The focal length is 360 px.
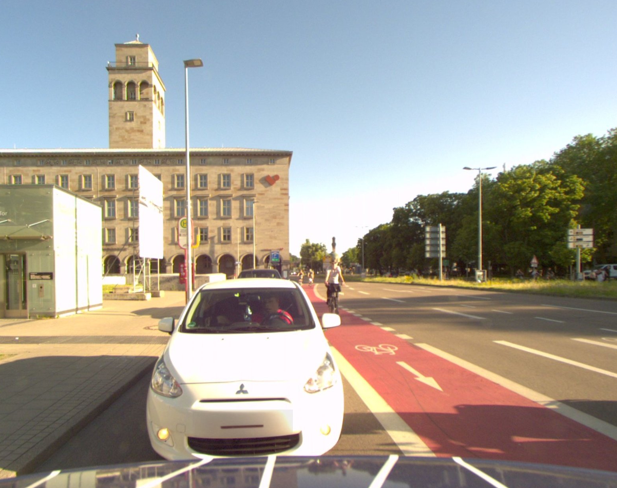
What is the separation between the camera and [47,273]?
10.4 m

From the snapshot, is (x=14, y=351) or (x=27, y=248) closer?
(x=14, y=351)

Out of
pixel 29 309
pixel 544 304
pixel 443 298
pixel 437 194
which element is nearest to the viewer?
pixel 29 309

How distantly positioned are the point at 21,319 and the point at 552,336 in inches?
591

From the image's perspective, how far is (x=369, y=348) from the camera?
24.9ft

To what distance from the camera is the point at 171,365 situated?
289cm

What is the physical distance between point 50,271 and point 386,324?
1044 centimetres

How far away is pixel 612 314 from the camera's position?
475 inches

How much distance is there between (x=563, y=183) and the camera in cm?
5846

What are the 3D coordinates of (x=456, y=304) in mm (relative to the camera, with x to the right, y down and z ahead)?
(6134, 2628, 15819)

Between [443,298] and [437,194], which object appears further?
[437,194]

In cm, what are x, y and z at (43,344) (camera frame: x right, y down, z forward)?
(-589, 222, 725)

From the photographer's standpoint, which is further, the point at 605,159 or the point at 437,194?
the point at 437,194

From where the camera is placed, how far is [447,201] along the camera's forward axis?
262 ft

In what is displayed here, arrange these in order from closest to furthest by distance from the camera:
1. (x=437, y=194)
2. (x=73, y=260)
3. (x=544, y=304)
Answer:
(x=73, y=260), (x=544, y=304), (x=437, y=194)

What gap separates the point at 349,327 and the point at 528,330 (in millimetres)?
4409

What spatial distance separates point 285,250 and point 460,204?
3997 cm

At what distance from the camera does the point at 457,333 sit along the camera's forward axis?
9.30 metres

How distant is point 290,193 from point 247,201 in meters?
6.74

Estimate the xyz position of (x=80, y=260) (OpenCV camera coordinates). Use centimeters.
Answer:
(-828, 60, 1220)

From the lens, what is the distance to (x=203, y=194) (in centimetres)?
5498

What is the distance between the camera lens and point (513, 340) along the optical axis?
27.5ft

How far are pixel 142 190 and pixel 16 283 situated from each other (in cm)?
852
